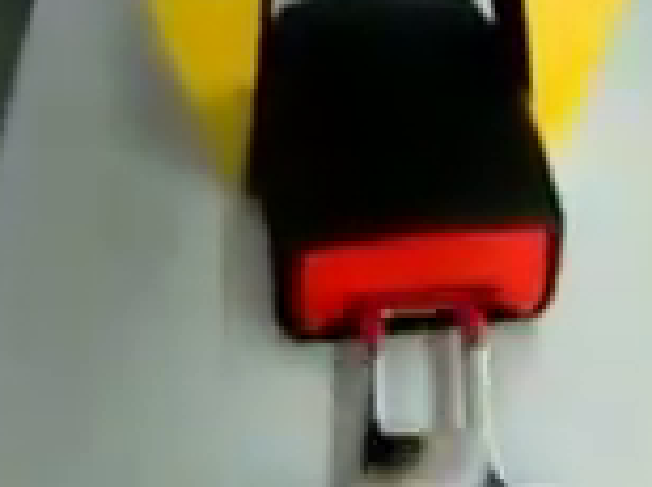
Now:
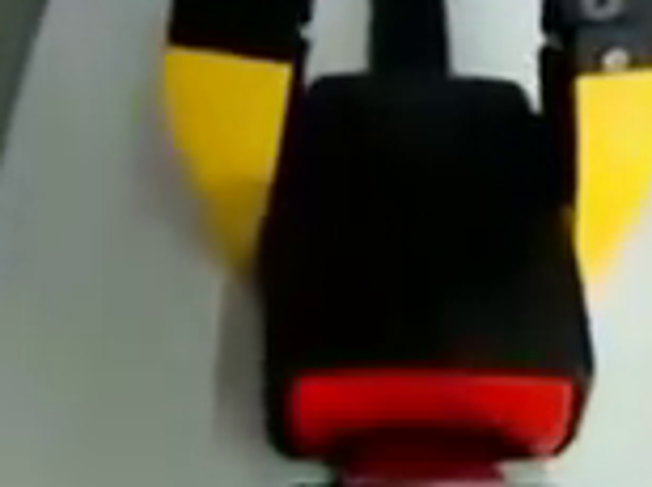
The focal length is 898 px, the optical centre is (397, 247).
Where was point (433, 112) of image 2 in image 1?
[393, 20]
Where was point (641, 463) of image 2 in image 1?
[609, 316]
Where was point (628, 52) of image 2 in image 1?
out of view
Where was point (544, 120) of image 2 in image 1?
[495, 24]
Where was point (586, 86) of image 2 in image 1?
out of view
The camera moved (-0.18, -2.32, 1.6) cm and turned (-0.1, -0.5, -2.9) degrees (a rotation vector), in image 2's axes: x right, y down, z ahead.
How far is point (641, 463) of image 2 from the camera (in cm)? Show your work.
Same point in image 1: (609, 316)
Lens distortion: too large to triangulate
Depth by eye ≈ 15.2 cm
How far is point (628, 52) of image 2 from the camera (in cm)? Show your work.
Same point in image 1: out of view, so can't triangulate
Depth by eye ≈ 13.7 cm
